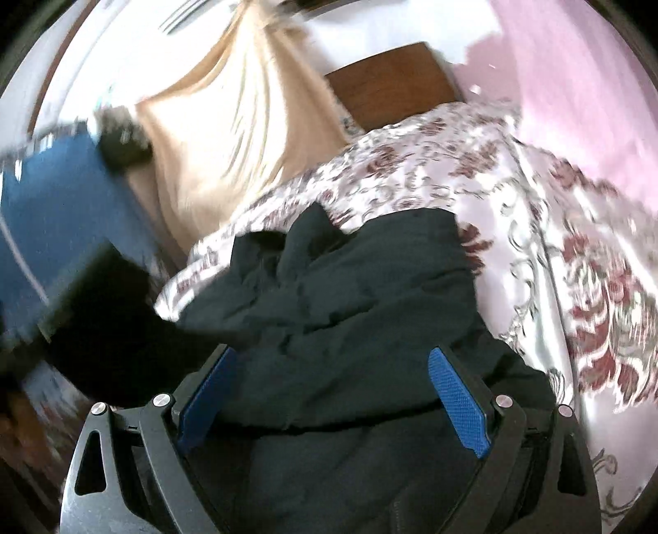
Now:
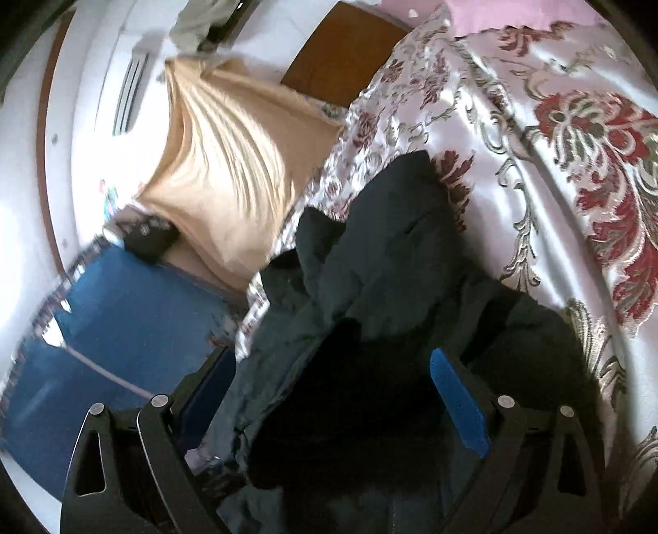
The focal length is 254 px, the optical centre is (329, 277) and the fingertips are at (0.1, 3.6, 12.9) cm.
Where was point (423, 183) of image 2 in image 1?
[454, 241]
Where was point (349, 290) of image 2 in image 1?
[359, 299]
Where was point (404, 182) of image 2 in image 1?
[437, 232]
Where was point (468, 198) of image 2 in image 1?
[480, 271]
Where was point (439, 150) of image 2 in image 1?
[463, 219]
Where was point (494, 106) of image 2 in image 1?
[533, 216]
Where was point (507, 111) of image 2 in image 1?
[541, 225]
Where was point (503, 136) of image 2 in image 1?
[533, 242]
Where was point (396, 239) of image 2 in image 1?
[427, 277]
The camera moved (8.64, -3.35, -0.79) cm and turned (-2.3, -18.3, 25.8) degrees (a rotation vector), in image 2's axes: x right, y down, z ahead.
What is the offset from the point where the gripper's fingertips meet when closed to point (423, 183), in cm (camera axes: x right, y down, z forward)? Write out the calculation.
Match in image 1: (454, 241)
Lens distortion: significant, but it mostly cancels in the depth
Corrected for the turn = (454, 241) rotated by (2.3, 18.3, -25.8) degrees = (536, 136)
Disparity in x = 536 - 423 = 113 px
Pixels from centre = 536 - 329 = 207 px
Depth = (focal length * move right - pixels from centre * move ahead) / disparity = (254 * 8.64 - 207 * (-0.79)) / 113 = (2194.56 - (-163.53)) / 113 = 2358.09 / 113 = 20.9 cm
Right of the camera: about 8.5 cm
Down from the camera: about -8.6 cm
Offset = (right, down, depth) - fingertips = (8.5, -8.6, 20.9) - (0.1, 3.6, 12.9) = (8.4, -12.2, 8.0) cm
Between the fingers? no
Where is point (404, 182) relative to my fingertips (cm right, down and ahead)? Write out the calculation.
Match in image 1: (437, 232)
Lens distortion: small
Corrected for the turn = (437, 232) rotated by (2.3, 18.3, -25.8) degrees = (508, 139)
Disparity in x = 508 - 404 = 104 px
Pixels from centre = 508 - 329 = 179 px
Depth = (focal length * move right - pixels from centre * move ahead) / disparity = (254 * 8.64 - 179 * (-0.79)) / 104 = (2194.56 - (-141.41)) / 104 = 2335.97 / 104 = 22.5 cm
Right of the camera: about 7.2 cm
Down from the camera: about -9.2 cm
Offset = (right, down, depth) - fingertips = (7.2, -9.2, 22.5) - (0.1, 3.6, 12.9) = (7.1, -12.8, 9.6) cm
Between the fingers? no
